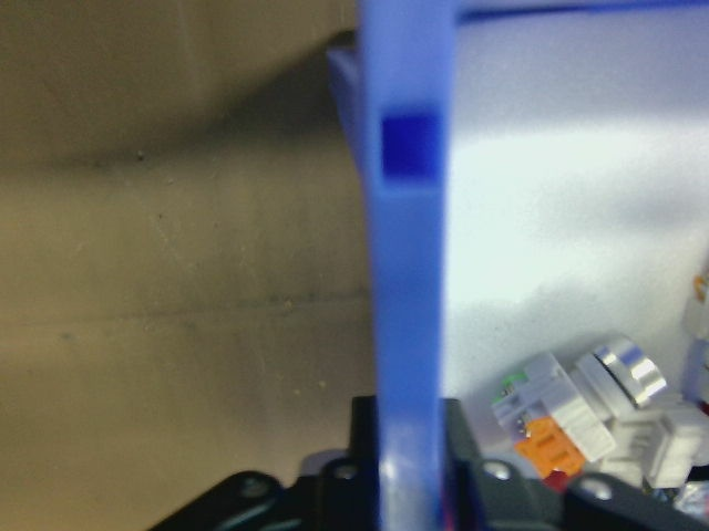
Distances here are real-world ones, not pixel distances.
Operator: Please compute the straight-line distance between point (660, 211) and point (437, 462).
Robot: 17.4 centimeters
Operator: How much distance separates the camera from point (34, 142)?
Robot: 20.5 centimeters
Operator: Tell me the distance from the camera to point (660, 211).
Robot: 22.6 centimeters
Operator: Find the distance between point (245, 138) and point (679, 45).
Robot: 17.4 centimeters
